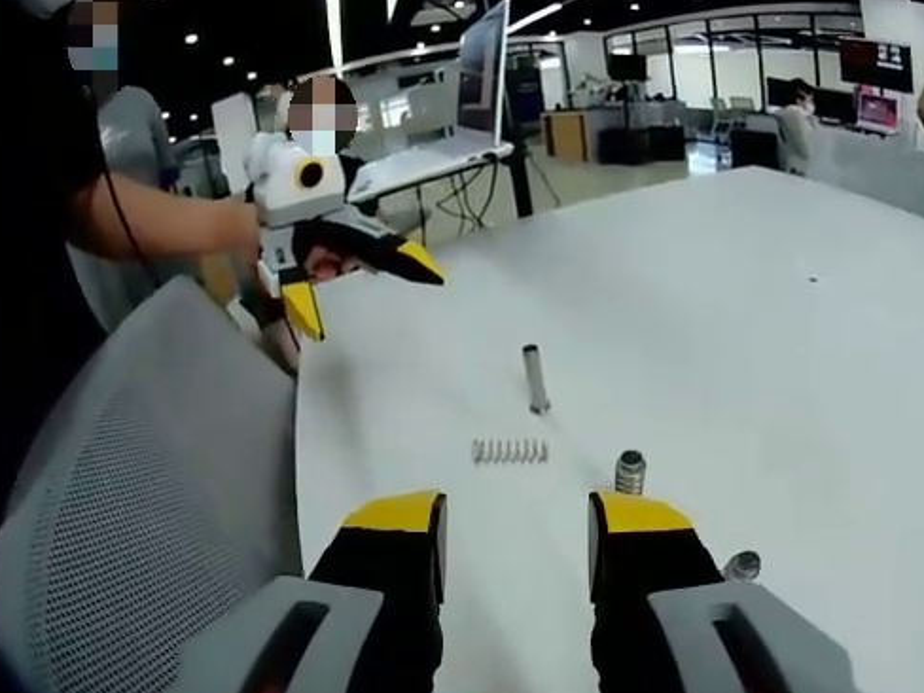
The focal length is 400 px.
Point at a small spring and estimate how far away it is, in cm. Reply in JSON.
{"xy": [483, 449], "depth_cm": 27.6}
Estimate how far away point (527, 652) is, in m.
0.15
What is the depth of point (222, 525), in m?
0.20
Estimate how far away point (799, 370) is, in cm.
27.6
